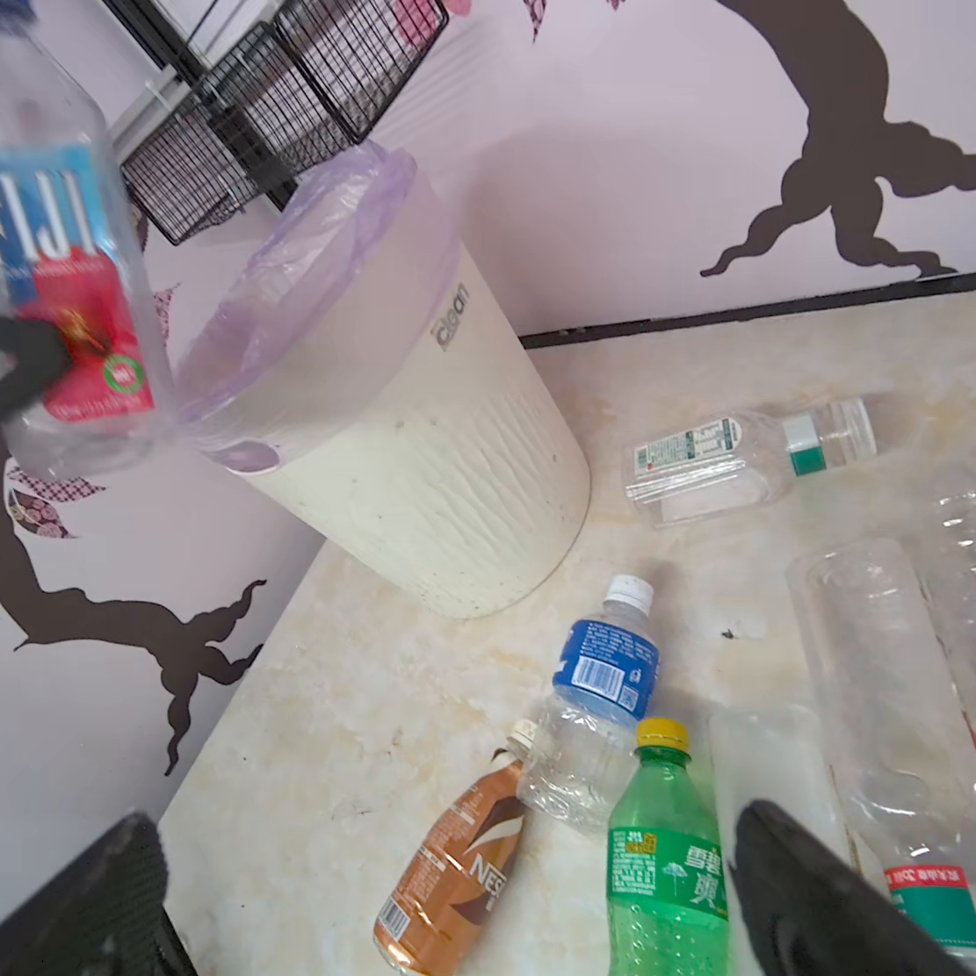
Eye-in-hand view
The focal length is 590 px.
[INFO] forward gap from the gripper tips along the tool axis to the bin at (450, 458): 33.1 cm.
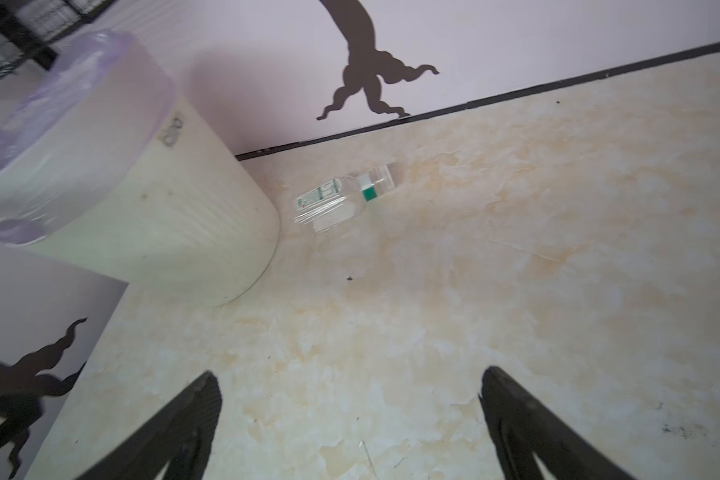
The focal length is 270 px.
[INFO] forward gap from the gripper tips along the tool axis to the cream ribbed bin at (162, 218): 22.1 cm.
